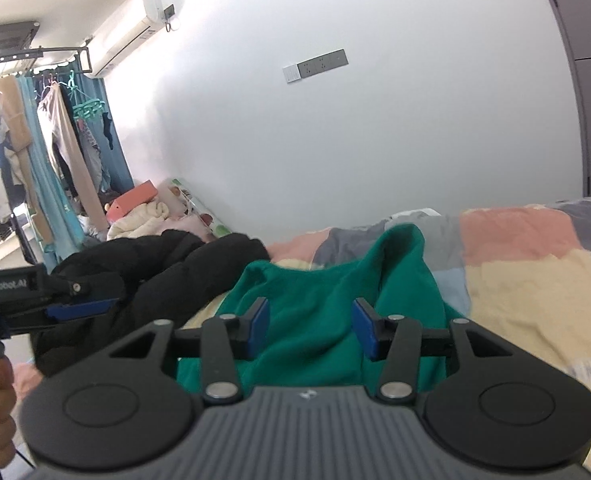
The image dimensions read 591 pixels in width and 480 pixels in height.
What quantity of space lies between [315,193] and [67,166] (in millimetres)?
1481

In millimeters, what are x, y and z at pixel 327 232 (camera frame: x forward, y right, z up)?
(722, 79, 19)

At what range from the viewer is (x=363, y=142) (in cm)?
149.5

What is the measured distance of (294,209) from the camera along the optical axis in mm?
1800

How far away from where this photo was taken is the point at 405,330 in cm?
8.6

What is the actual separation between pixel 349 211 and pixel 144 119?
5.201ft

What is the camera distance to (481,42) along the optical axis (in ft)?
3.37

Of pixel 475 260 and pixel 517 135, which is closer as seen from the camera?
pixel 475 260

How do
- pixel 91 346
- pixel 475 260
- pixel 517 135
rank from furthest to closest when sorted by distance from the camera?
pixel 517 135, pixel 91 346, pixel 475 260

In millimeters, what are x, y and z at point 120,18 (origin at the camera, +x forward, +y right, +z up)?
(1380, -1261, 1536)

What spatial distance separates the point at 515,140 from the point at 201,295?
159.9 centimetres

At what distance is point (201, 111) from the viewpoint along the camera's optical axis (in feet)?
5.55

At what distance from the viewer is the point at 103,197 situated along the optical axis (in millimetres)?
1631

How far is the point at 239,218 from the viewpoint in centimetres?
195.2

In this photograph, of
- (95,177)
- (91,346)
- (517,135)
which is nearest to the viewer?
(91,346)

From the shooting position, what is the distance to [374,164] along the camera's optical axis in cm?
152.8

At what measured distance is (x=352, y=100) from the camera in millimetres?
1412

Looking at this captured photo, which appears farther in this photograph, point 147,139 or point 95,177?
point 147,139

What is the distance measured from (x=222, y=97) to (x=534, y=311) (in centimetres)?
179.1

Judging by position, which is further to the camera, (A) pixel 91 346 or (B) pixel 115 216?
(B) pixel 115 216

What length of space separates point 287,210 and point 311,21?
1119 mm

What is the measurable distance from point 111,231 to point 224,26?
4.603 ft

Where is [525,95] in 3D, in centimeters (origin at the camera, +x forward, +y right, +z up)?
(105.8, 116.8, 74.5)
